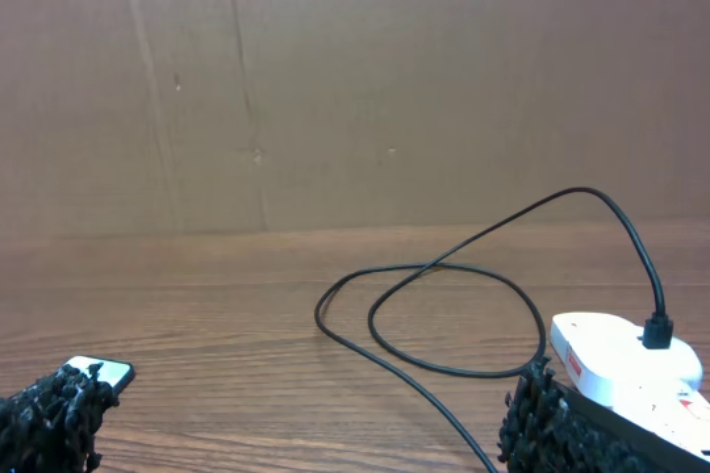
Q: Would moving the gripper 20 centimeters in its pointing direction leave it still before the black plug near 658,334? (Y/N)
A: N.
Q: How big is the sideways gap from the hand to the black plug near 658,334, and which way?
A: Right: 22 centimeters.
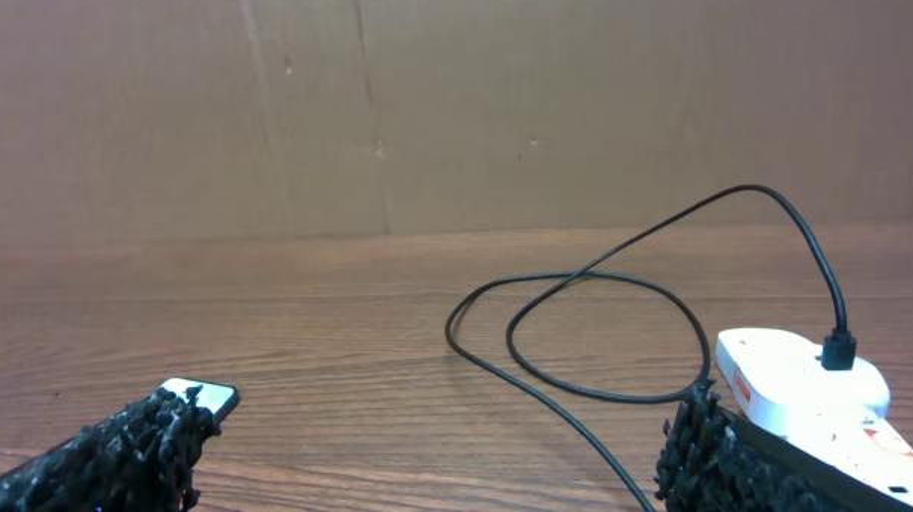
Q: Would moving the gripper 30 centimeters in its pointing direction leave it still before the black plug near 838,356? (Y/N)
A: N.
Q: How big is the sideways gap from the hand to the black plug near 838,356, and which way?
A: Right: 23 centimeters.
